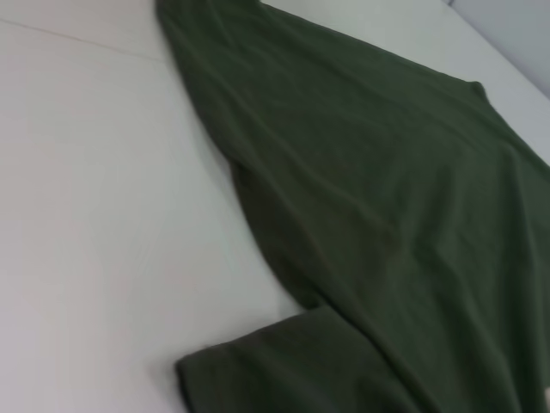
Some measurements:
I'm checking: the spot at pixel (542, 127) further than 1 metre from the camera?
No.
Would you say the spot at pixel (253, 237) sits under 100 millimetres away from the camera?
No.
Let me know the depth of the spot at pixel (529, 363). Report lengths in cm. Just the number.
32.4
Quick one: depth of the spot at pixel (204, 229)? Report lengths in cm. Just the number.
28.5
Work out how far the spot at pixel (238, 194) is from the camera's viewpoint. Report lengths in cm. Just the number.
32.0
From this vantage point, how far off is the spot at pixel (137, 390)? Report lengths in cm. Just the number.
20.4
